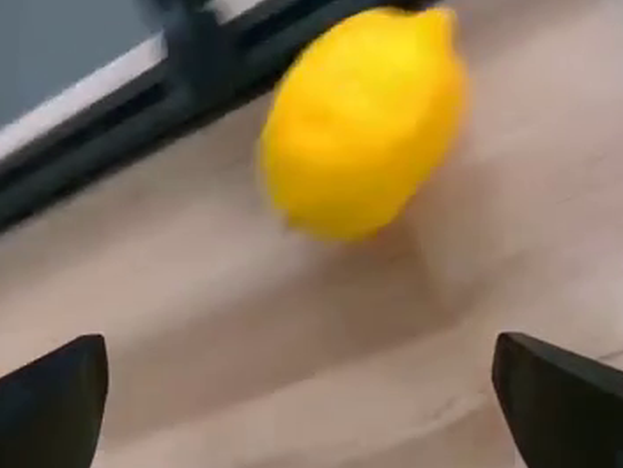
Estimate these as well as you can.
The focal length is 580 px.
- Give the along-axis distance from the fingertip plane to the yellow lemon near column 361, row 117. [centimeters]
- 5.4cm.
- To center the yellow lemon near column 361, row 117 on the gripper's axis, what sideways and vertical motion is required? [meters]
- Right by 0.016m and up by 0.039m.
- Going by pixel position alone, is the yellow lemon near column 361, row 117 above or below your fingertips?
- Above.
